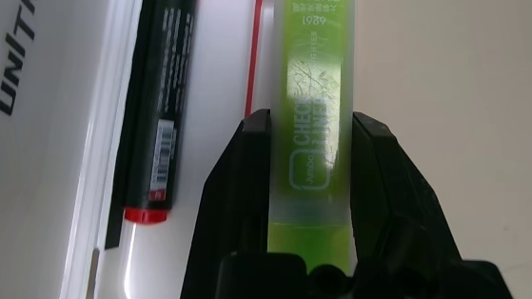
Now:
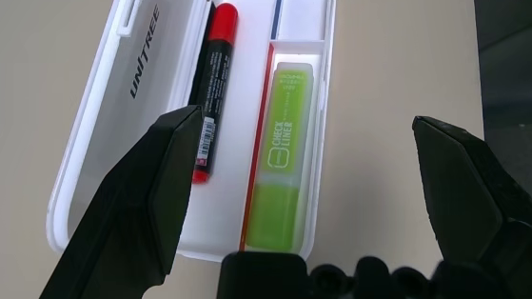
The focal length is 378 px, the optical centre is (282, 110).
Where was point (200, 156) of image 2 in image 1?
[155, 187]
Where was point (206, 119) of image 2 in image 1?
[161, 124]
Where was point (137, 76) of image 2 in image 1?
[11, 72]
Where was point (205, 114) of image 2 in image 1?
[158, 116]
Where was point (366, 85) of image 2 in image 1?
[412, 60]
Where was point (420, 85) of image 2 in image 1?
[496, 60]
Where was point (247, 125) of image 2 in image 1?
[227, 127]
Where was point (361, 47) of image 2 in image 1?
out of view
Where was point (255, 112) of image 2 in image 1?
[238, 107]
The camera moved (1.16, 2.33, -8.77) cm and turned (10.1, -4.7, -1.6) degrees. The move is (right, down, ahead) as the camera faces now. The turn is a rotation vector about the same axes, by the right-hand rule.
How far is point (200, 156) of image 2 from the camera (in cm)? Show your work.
Same point in image 1: (155, 187)
Lens distortion: small
With the camera's turn undone = (155, 187) rotated by (-10.1, 4.7, 1.6) degrees = (180, 254)
Shift in y = 254 - 156 = 98 px
Pixels from centre = 254 - 110 = 144 px
Depth = (focal length × move down - pixels from centre × move ahead) / shift = (378 × 2.33 - 144 × (-8.77)) / 98 = (880.74 - (-1262.88)) / 98 = 2143.62 / 98 = 21.9 cm
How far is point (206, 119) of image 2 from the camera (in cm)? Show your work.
Same point in image 1: (161, 124)
Lens distortion: small
With the camera's turn undone = (161, 124) rotated by (-10.1, 4.7, 1.6) degrees = (191, 188)
Shift in y = 188 - 119 = 69 px
Pixels from centre = 188 - 110 = 78 px
Depth = (focal length × move down - pixels from centre × move ahead) / shift = (378 × 2.33 - 78 × (-8.77)) / 69 = (880.74 - (-684.06)) / 69 = 1564.8 / 69 = 22.7 cm
